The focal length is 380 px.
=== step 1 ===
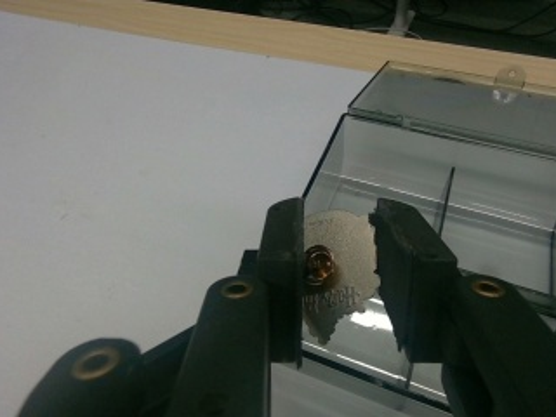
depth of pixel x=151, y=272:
8 inches
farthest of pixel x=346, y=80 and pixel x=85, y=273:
Pixel x=346, y=80
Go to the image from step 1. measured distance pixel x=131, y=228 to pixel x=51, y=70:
8 inches
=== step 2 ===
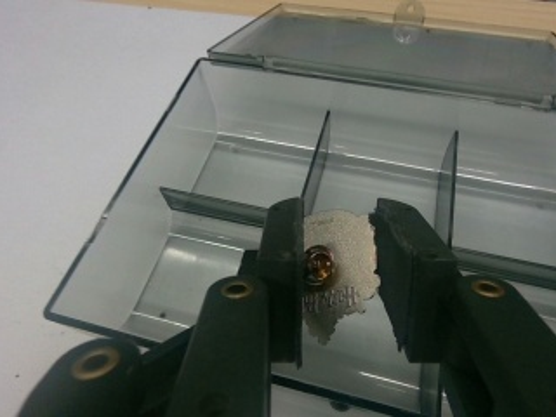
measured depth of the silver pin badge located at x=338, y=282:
3 inches
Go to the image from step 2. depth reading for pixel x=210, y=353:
2 inches
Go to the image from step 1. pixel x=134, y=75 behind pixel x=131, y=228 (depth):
4 inches
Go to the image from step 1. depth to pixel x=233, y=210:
9 inches
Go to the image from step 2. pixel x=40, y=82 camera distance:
10 inches
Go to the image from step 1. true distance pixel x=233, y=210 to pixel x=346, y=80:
6 inches
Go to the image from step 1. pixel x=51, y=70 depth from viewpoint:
13 inches
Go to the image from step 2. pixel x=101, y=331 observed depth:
4 inches
